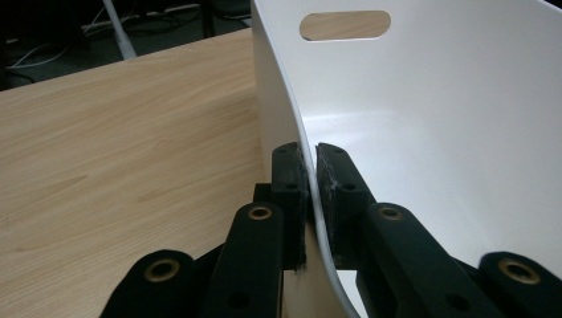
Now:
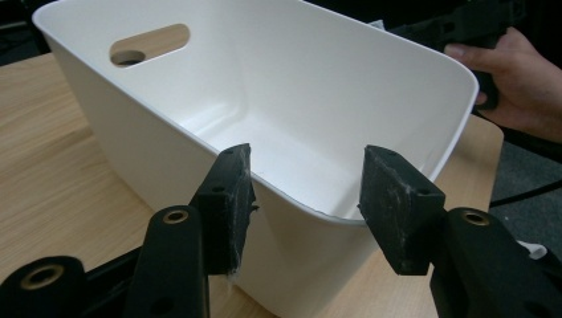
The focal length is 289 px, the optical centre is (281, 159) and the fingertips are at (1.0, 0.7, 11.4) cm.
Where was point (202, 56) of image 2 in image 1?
[389, 49]
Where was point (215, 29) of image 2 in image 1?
[418, 21]
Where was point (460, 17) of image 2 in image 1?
out of view
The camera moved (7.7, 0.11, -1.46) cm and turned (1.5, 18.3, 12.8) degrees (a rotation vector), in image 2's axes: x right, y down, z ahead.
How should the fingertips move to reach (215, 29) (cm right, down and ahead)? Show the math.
Match in image 1: (418, 21)
Lens distortion: small
Without the rotation = (418, 21) rotated by (-1.5, -18.3, -12.8) degrees = (287, 25)
Parallax in x = 287 - 215 = 72 px
Pixels from centre = 287 - 281 = 6 px
Depth = (focal length * move right - pixels from centre * move ahead) / parallax = (289 * 7.7 - 6 * (-1.46)) / 72 = (2225.3 - (-8.76)) / 72 = 2234.06 / 72 = 31.0 cm
Right of the camera = (x - centre x) * depth / focal length = (215 - 281) * 31.0 / 289 = -7.1 cm
Down from the camera = (y - centre y) * depth / focal length = (29 - 159) * 31.0 / 289 = -13.9 cm
From the fingertips = (right, down, depth) - fingertips = (-7.1, -13.9, 31.0) - (1.0, 0.7, 11.4) = (-8.1, -14.6, 19.6) cm
Would closing now pinch that exact spot? no
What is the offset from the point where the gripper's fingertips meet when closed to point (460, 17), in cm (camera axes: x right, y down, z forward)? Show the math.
Match in image 1: out of view, so can't triangulate
Estimated depth ~ 26.0 cm
Right of the camera ~ 16.4 cm
Down from the camera ~ -12.9 cm
From the fingertips = (right, down, depth) - fingertips = (16.4, -12.9, 26.0) - (1.0, 0.7, 11.4) = (15.4, -13.6, 14.6) cm
Would closing now pinch that exact spot? no
